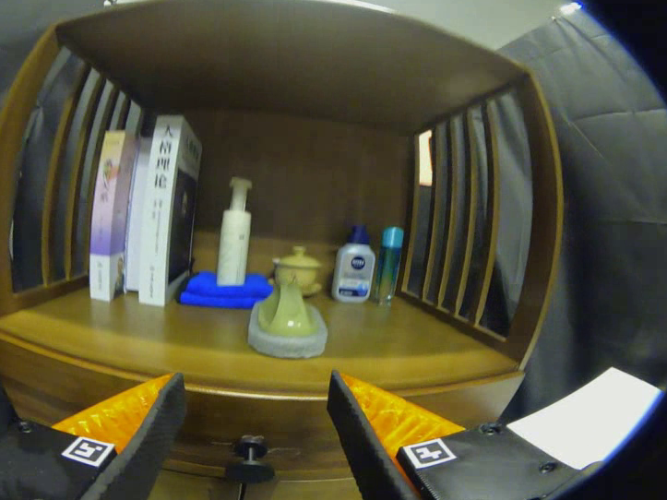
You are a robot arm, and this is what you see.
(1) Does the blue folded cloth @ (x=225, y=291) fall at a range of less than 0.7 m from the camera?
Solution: Yes
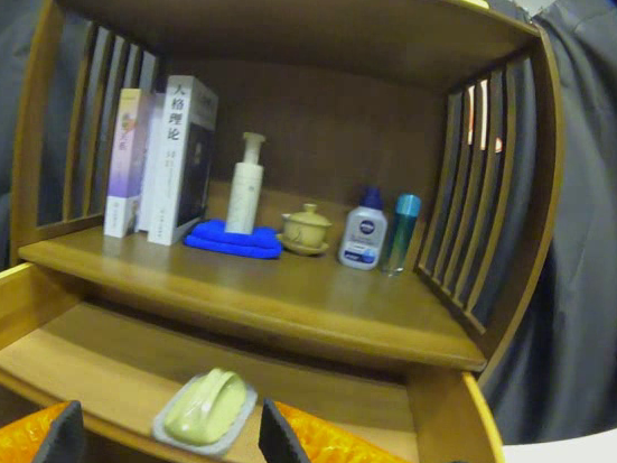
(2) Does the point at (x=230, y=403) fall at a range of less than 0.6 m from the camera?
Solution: Yes
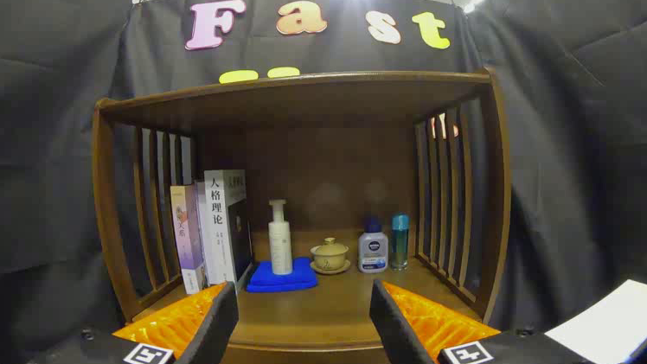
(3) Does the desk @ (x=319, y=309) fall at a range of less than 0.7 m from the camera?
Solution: Yes
